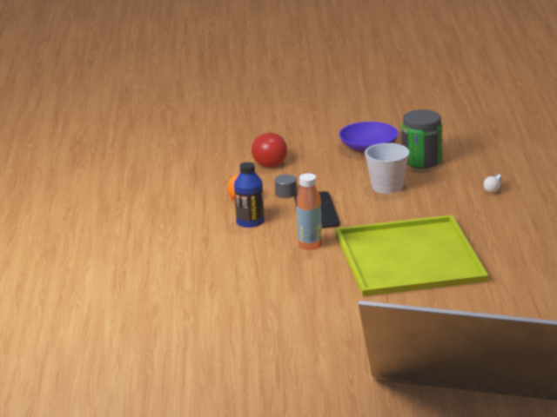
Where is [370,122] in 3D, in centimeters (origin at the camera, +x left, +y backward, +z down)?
(-20.3, -350.1, -19.0)

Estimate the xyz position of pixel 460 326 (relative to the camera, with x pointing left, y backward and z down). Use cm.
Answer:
(-28.2, -244.7, 18.3)

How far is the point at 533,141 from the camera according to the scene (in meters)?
3.453

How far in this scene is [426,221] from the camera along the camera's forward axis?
311.0 cm

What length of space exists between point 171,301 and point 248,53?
4.143 ft

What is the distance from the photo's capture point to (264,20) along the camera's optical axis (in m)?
4.226

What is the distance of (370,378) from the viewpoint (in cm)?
262.8

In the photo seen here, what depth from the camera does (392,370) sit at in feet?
8.495

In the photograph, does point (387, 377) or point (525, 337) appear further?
point (387, 377)

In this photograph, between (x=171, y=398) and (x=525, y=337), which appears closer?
(x=525, y=337)

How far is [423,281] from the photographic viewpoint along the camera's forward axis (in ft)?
9.475

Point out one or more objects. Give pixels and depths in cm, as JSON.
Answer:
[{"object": "cylinder", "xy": [285, 186], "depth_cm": 323.7}, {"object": "bottle", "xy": [309, 214], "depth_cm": 300.9}]

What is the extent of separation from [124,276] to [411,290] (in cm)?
54.0

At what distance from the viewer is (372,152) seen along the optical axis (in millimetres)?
3275

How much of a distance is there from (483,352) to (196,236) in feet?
2.657

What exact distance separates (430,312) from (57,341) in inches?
28.08

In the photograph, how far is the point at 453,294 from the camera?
286.5cm
